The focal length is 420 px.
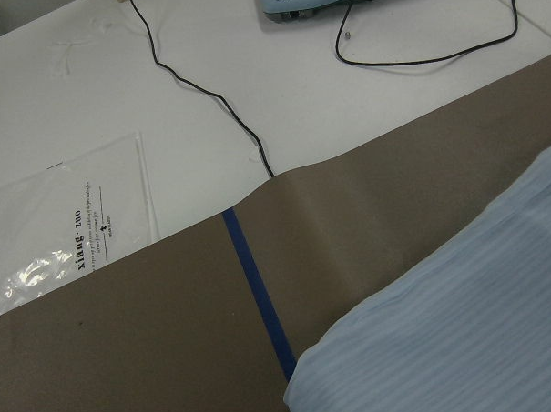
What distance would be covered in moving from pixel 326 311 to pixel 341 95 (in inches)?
12.49

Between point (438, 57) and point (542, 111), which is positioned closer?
point (542, 111)

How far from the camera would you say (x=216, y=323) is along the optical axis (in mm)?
290

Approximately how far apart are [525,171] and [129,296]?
290 mm

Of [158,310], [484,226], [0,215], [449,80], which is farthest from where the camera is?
[0,215]

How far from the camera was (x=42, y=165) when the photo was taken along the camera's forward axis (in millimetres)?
575

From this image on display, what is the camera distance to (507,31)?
1.670ft

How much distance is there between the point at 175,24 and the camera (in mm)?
680

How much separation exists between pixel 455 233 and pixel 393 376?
10.7cm

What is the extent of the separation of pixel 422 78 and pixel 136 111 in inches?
14.90

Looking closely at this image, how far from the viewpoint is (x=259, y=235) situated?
1.040ft

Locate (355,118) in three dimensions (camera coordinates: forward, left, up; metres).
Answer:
(0.493, -0.093, 0.101)

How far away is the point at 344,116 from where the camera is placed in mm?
499

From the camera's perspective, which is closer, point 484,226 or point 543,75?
point 484,226

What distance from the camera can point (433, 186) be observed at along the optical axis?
1.005 ft

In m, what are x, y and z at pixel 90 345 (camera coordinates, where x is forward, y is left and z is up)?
(0.303, 0.133, -0.101)

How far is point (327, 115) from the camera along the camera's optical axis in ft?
1.662

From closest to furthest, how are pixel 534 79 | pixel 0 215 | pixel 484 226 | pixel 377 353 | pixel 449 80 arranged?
1. pixel 377 353
2. pixel 484 226
3. pixel 534 79
4. pixel 449 80
5. pixel 0 215

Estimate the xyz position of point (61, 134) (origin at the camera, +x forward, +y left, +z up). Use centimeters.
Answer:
(60.2, 30.5, 10.3)

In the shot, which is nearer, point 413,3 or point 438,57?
point 438,57

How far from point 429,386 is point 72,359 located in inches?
9.47

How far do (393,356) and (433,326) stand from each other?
3.0cm

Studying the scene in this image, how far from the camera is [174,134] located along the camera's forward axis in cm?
55.0
